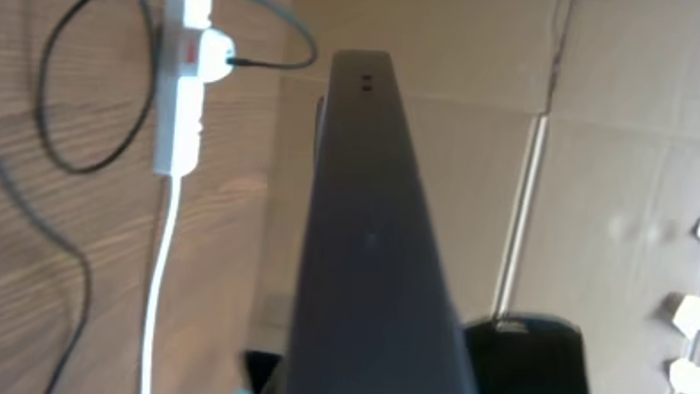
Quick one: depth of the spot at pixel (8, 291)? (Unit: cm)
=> 39.8
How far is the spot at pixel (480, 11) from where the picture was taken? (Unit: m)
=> 0.924
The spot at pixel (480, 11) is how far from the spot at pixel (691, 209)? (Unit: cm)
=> 45.4
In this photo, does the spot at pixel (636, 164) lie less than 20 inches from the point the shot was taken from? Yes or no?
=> No.
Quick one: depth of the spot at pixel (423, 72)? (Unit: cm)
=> 95.5
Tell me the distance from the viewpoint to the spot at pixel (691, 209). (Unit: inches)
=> 36.3
